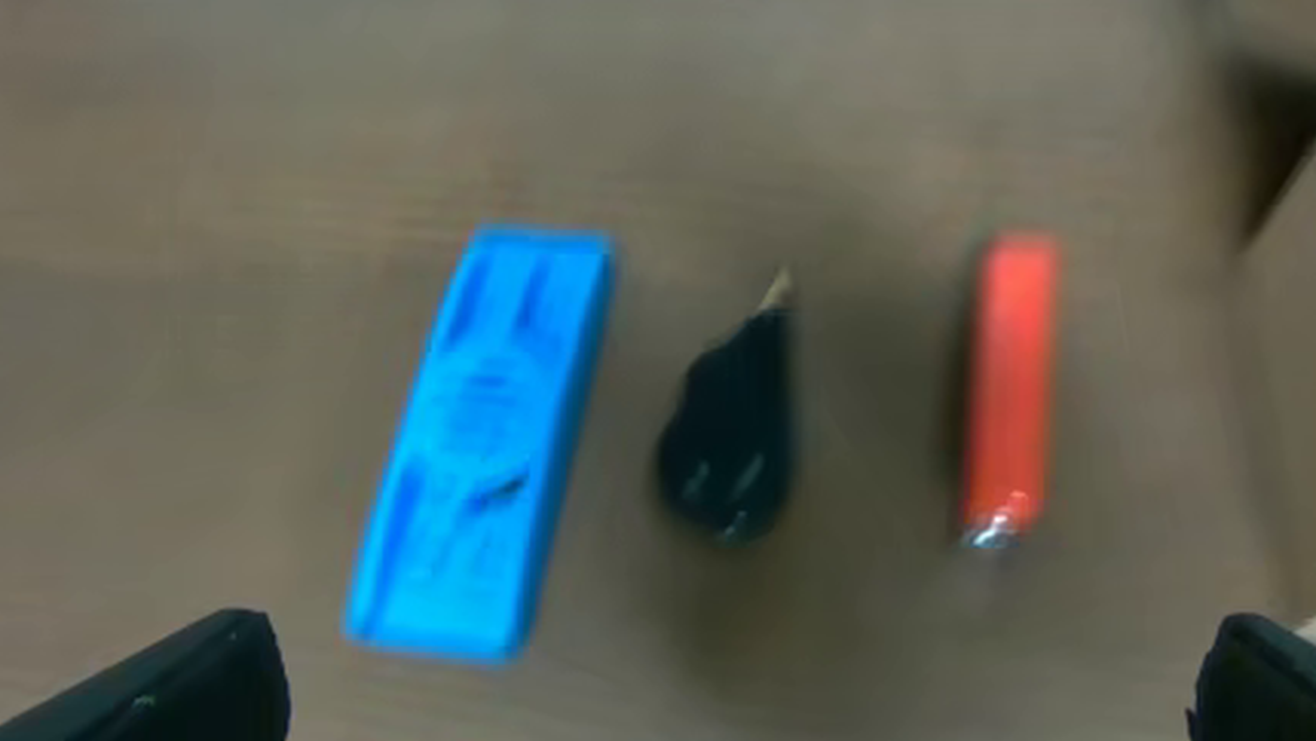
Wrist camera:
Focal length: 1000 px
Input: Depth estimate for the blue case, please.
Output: ~316 mm
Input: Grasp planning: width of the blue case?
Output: ~55 mm
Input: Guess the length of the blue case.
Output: ~149 mm
